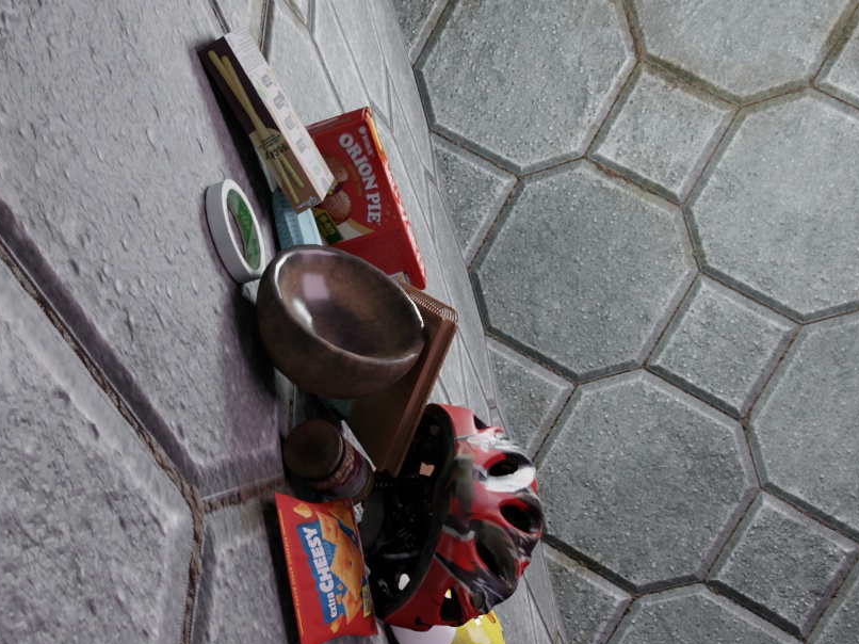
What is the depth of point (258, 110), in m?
1.010
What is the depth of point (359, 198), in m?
1.196
